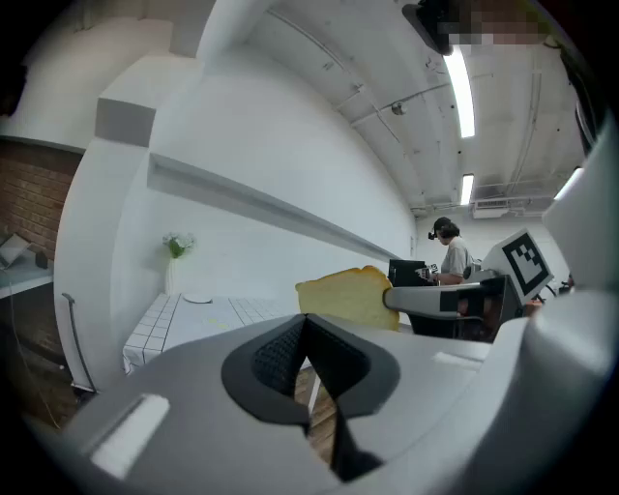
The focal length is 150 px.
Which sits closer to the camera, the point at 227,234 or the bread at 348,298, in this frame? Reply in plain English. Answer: Between the point at 227,234 and the bread at 348,298, the one that comes first in depth is the bread at 348,298.
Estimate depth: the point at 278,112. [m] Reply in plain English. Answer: The distance between the lens and the point at 278,112 is 0.931 meters.
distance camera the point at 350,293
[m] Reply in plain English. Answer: Along the camera's viewing axis, the point at 350,293 is 0.173 meters out.
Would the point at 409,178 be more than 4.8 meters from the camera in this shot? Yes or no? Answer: No.
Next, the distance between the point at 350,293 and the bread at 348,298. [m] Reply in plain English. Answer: The bread at 348,298 lies at a distance from the point at 350,293 of about 0.007 meters.
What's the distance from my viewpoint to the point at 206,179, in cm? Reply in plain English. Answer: The distance between the lens and the point at 206,179 is 73.6 centimeters.
